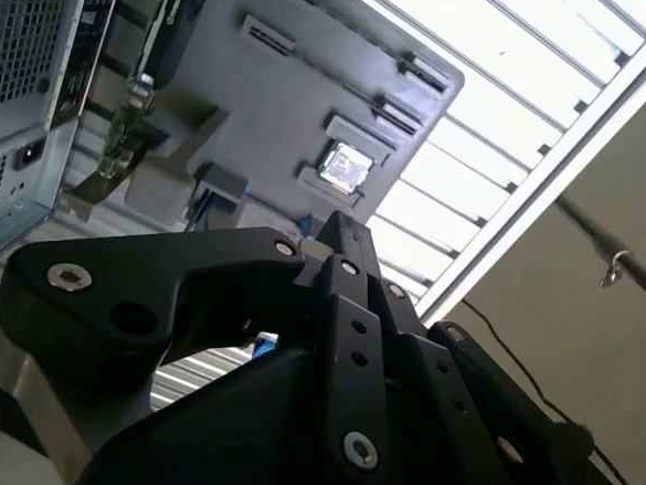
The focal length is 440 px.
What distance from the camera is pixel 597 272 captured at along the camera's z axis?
1385 millimetres

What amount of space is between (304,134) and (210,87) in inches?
3.08

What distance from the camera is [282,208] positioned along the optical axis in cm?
38.0

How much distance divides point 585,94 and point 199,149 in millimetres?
293

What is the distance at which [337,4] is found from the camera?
300mm

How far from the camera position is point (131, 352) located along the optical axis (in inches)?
2.55

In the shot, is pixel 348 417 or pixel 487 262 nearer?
pixel 348 417

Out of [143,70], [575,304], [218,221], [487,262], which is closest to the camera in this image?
[143,70]

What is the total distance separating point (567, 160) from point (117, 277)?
0.381 meters

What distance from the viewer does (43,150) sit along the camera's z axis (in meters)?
0.345

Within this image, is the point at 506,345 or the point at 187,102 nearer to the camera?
the point at 187,102

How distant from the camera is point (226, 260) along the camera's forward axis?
0.095 m

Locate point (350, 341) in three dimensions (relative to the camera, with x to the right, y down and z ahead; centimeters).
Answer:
(0.5, 1.9, 8.5)

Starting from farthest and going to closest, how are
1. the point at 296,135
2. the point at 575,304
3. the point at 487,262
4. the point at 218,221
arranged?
the point at 575,304 > the point at 487,262 > the point at 296,135 > the point at 218,221

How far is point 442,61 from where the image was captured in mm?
317

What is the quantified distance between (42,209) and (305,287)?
36.1cm

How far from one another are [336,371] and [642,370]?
79.37 inches

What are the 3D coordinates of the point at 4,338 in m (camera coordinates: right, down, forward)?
(-0.051, 0.015, 0.070)

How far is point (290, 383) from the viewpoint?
79 millimetres

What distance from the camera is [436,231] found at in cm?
39.8

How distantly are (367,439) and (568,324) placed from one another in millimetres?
1694

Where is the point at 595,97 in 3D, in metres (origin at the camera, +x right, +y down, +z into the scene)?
(0.213, -0.113, 0.335)
